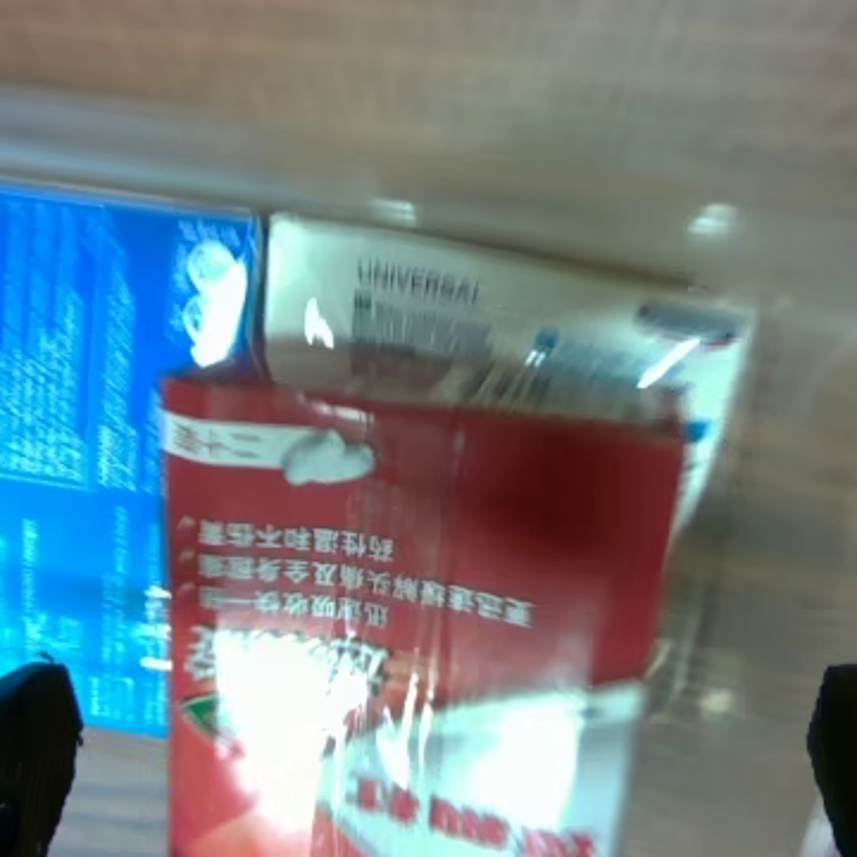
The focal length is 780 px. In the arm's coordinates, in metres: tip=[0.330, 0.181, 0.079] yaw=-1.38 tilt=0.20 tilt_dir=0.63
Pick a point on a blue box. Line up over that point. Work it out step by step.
Blue box: at (41, 296)
Spot straight below the gripper: (468, 485)
Gap right in the picture ≈ -0.078 m
Gap up in the picture ≈ 0.045 m
Picture right, in the arm's axes = (cos(yaw), sin(yaw)) = (cos(-1.38), sin(-1.38)) = (0.190, -0.982)
Picture up, in the arm's axes = (-sin(yaw), cos(yaw)) = (0.982, 0.190)
Move = gap right × picture right + gap up × picture up = -0.078 × (0.190, -0.982) + 0.045 × (0.982, 0.190) = (0.029, 0.085) m
New position = tip + move = (0.330, 0.181) + (0.029, 0.085) = (0.359, 0.266) m
Distance to move = √(0.029² + 0.085²) = 0.090 m
Lined up before moving (within 0.02 m)? 0.090 ≥ 0.02, so no
